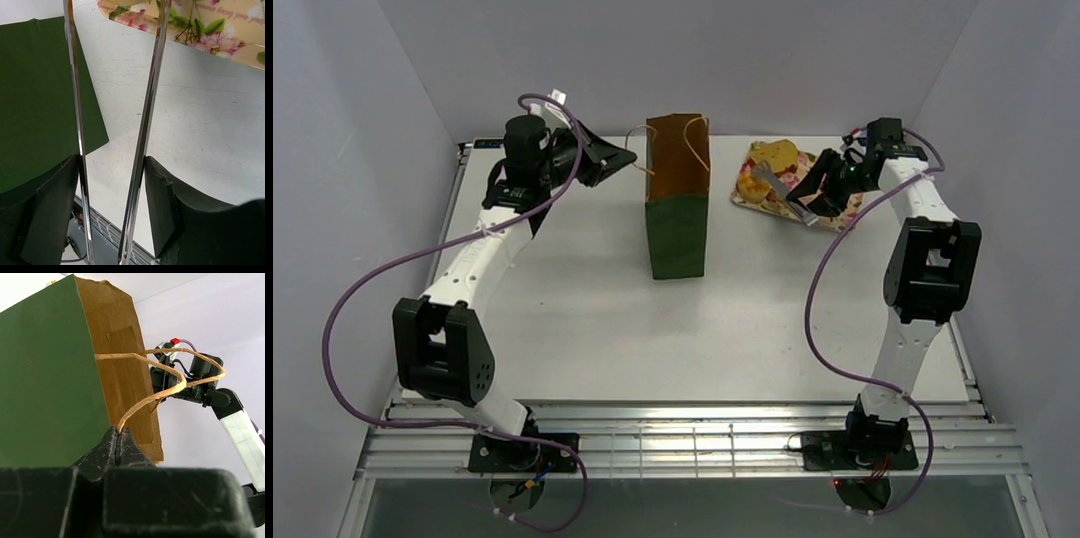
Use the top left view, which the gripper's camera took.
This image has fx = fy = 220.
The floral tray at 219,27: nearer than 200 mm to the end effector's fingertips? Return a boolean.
True
